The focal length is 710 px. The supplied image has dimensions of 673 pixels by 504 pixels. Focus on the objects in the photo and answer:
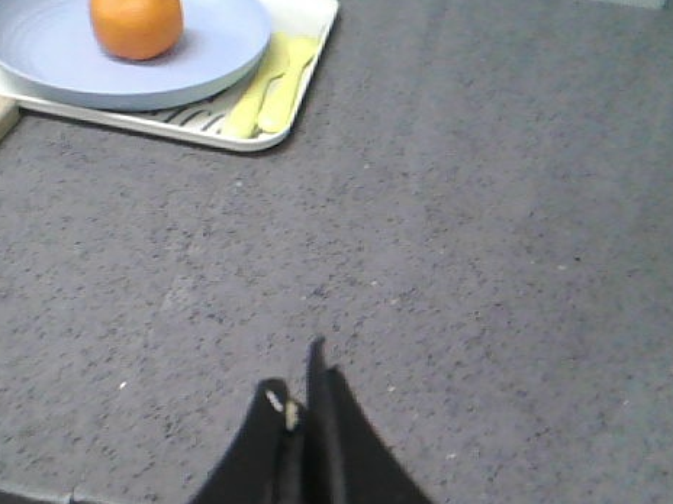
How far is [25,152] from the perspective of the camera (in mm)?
474

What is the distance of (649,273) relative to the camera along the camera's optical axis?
458mm

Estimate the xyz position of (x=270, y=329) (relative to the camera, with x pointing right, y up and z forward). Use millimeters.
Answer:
(-36, -42, 385)

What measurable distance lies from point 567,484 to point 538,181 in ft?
0.775

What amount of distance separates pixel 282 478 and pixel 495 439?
0.953ft

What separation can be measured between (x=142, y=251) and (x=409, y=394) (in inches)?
6.92

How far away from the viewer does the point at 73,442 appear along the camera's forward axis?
1.070ft

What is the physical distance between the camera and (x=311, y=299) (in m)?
0.406

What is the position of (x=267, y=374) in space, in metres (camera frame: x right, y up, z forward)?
(-0.035, -0.062, 0.364)

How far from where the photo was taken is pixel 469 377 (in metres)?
0.381

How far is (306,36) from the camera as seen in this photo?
2.023 ft

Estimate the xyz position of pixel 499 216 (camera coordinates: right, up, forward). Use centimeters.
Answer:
(10.8, 2.4, 48.2)

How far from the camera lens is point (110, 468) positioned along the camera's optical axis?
319mm

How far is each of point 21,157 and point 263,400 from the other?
0.428m

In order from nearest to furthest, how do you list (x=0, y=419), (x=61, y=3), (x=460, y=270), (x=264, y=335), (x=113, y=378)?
(x=0, y=419) < (x=113, y=378) < (x=264, y=335) < (x=460, y=270) < (x=61, y=3)

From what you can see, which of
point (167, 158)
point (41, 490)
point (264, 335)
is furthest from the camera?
point (167, 158)

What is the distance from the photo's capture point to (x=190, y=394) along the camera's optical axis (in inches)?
13.79

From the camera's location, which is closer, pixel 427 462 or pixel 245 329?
pixel 427 462

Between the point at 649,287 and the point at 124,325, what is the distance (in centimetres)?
31.0

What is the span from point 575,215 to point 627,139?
0.384 ft

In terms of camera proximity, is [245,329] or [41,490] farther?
[245,329]

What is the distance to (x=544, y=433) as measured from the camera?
0.362 meters

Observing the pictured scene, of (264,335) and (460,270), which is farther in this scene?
(460,270)
